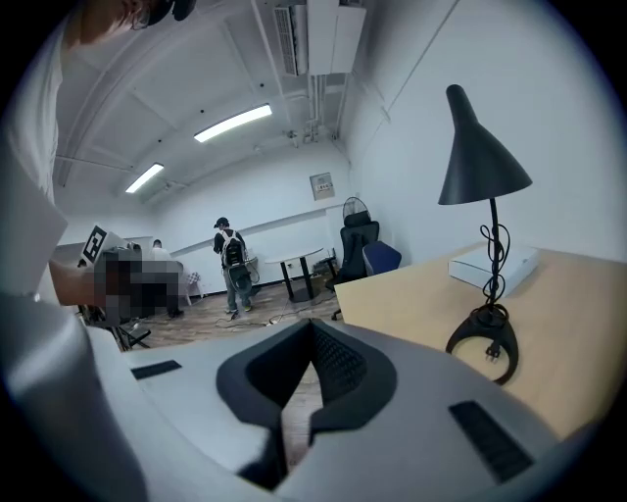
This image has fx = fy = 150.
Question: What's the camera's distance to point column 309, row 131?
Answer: The camera is 254.6 centimeters from point column 309, row 131.

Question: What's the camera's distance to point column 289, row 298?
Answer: The camera is 234.0 centimeters from point column 289, row 298.

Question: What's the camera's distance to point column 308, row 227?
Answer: The camera is 309.1 centimeters from point column 308, row 227.

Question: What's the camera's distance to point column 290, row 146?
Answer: The camera is 289.1 centimeters from point column 290, row 146.

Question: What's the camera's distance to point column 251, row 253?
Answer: The camera is 312.8 centimeters from point column 251, row 253.

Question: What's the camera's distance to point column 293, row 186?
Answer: The camera is 298.1 centimeters from point column 293, row 186.

